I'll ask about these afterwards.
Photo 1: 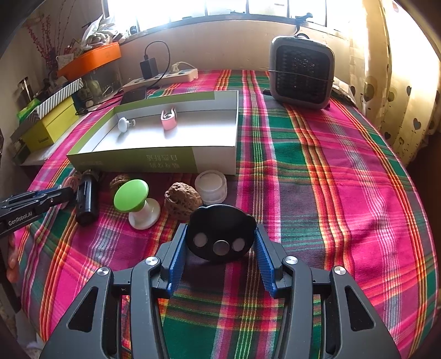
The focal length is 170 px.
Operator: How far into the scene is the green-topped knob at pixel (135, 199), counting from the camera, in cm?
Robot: 12.0 centimetres
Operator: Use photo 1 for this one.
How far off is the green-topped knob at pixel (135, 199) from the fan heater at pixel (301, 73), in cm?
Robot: 30.0 centimetres
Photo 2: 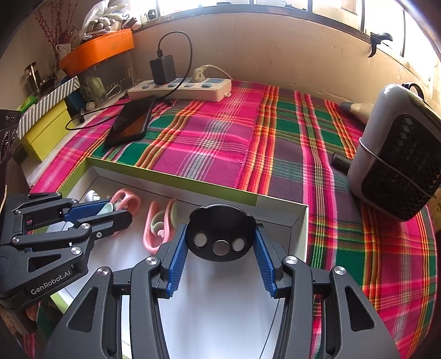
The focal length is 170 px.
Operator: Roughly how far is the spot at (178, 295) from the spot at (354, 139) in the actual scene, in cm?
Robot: 32.8 centimetres
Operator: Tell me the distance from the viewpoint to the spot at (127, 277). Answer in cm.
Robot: 6.7 centimetres
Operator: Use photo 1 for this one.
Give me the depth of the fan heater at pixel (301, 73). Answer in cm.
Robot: 21.5 centimetres
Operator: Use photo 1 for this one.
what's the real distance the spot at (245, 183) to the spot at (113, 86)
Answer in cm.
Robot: 69.2 centimetres
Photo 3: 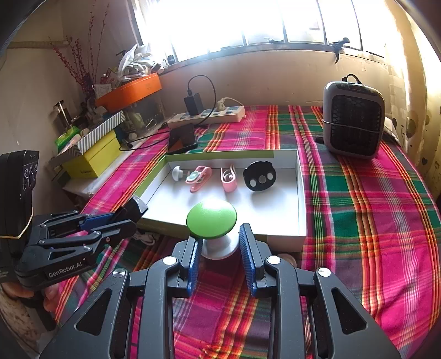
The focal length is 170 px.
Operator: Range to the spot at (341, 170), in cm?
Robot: 22.7 centimetres
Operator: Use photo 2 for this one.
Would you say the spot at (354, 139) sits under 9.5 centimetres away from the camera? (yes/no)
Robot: no
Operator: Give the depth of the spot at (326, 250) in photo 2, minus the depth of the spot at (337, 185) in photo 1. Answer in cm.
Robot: -3.1 centimetres
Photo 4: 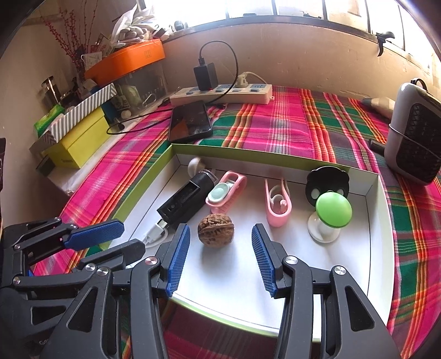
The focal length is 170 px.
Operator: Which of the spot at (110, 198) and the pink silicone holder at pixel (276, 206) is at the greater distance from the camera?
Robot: the spot at (110, 198)
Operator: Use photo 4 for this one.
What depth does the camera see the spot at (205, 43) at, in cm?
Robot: 38.1 centimetres
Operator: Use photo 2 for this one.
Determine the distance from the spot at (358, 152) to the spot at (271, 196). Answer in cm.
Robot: 10.3 centimetres
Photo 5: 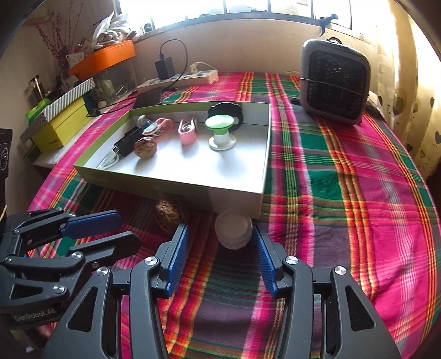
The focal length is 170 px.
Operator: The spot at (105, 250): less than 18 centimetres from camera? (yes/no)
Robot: yes
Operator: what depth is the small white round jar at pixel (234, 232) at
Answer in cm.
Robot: 11.2 centimetres
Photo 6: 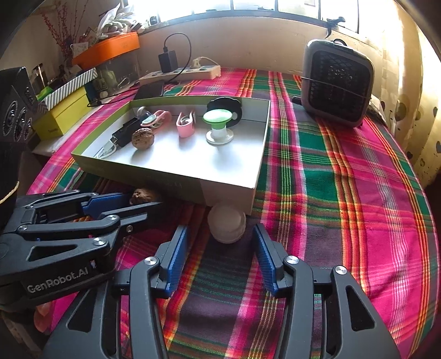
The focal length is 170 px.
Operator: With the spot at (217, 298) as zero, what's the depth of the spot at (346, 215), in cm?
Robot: 2.7 centimetres
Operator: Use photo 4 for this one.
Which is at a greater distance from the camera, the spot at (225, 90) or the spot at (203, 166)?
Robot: the spot at (225, 90)
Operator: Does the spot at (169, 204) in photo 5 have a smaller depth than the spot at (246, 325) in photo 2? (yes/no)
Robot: no
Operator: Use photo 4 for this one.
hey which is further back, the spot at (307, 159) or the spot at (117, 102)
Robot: the spot at (117, 102)
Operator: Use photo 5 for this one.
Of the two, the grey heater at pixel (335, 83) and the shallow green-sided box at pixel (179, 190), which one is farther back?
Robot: the grey heater
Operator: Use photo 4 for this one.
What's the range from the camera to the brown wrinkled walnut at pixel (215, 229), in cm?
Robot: 12.8 centimetres
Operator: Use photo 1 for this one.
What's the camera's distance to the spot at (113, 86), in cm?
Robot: 50.1 centimetres
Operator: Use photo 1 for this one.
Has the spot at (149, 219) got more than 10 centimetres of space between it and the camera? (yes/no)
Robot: yes
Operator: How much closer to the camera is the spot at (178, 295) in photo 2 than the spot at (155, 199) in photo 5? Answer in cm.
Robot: 5.1 centimetres
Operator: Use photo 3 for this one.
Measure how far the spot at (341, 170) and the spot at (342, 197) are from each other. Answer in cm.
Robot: 6.2 centimetres
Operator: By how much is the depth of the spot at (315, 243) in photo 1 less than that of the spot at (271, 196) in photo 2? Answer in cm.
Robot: 4.3 centimetres
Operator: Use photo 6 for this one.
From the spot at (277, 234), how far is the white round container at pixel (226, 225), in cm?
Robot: 4.2 centimetres
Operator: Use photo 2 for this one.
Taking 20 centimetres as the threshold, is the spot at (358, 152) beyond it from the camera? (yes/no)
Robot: no
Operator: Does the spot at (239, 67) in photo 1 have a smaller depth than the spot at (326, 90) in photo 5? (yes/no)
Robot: no
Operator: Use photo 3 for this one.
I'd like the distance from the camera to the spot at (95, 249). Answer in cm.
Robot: 10.6 centimetres
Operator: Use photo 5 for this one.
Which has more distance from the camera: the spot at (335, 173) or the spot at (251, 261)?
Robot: the spot at (335, 173)
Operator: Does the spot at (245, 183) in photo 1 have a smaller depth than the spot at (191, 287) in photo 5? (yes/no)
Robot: no
